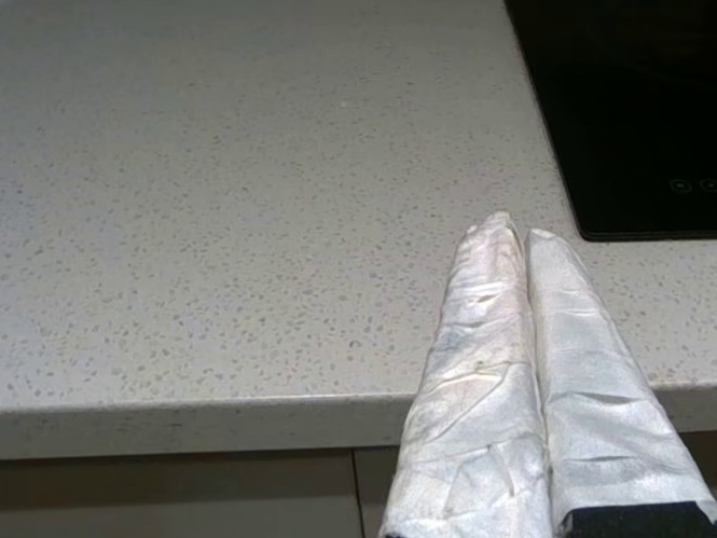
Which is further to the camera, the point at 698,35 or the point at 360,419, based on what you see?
the point at 698,35

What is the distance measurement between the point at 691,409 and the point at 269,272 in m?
0.210

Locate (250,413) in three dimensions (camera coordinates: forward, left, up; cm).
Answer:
(30.2, 4.5, -6.1)

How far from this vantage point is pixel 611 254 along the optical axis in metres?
0.348

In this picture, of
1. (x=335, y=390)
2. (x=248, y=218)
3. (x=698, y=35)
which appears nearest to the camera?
(x=335, y=390)

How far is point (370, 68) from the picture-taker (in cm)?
50.6

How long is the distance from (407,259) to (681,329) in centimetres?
13.8

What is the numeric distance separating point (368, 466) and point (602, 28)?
38.9 centimetres

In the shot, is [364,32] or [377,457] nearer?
[377,457]

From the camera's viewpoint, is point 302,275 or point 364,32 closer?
point 302,275

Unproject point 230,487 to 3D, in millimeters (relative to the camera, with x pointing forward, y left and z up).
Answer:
(342, 60, -105)

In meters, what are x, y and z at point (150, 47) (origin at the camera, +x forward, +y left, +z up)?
(0.544, 0.152, 0.163)

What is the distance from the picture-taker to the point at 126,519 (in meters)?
0.361

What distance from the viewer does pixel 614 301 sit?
32.5 centimetres

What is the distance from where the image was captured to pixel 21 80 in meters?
0.514

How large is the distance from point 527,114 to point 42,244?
0.965 feet

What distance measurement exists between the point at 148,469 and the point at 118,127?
22.7 centimetres

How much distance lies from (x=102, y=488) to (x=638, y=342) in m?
0.260

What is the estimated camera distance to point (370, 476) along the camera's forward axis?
333mm

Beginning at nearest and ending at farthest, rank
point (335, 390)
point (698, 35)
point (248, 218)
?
point (335, 390) < point (248, 218) < point (698, 35)

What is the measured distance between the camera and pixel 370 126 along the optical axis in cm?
44.9

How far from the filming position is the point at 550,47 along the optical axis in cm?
50.6

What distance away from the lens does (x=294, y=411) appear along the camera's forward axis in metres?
0.301
